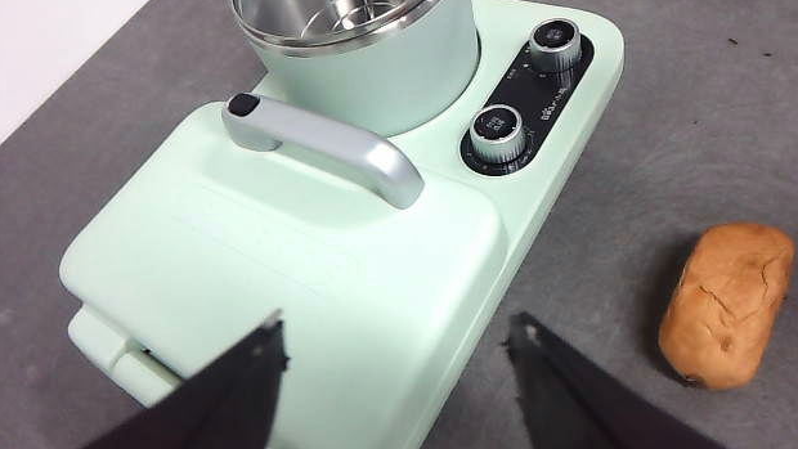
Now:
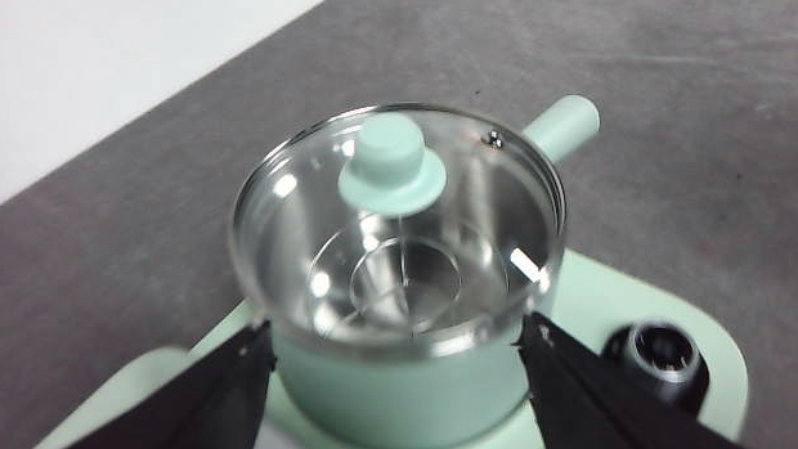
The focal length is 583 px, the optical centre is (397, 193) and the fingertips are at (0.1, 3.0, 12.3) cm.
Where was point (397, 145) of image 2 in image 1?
out of view
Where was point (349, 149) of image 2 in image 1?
out of view
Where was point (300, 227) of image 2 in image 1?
[289, 4]
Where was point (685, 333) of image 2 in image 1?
[570, 22]
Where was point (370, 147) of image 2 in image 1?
out of view
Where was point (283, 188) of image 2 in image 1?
out of view
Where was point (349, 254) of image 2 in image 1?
[331, 23]
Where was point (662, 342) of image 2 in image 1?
[553, 31]
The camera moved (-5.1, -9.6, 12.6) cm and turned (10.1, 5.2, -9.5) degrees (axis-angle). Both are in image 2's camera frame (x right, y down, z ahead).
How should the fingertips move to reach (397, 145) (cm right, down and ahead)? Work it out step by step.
Match in image 1: out of view, so can't triangulate
Depth by eye ≈ 24.8 cm
Right of the camera = (x - centre x) × depth / focal length = (397 - 397) × 24.8 / 583 = 0.0 cm
Down from the camera = (y - centre y) × depth / focal length = (145 - 193) × 24.8 / 583 = -2.0 cm
From the fingertips = (right, down, depth) - fingertips = (0.0, -2.0, 24.8) - (0.1, 3.0, 12.3) = (-0.1, -5.0, 12.5) cm
If I closed now, would that point be between the fingertips? no
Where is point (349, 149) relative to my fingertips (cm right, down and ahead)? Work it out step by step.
Match in image 1: out of view, so can't triangulate
Depth by eye ≈ 33.3 cm
Right of the camera = (x - centre x) × depth / focal length = (349 - 397) × 33.3 / 583 = -2.7 cm
Down from the camera = (y - centre y) × depth / focal length = (149 - 193) × 33.3 / 583 = -2.5 cm
From the fingertips = (right, down, depth) - fingertips = (-2.7, -2.5, 33.3) - (0.1, 3.0, 12.3) = (-2.8, -5.5, 21.0) cm
If I closed now, would that point be between the fingertips? no
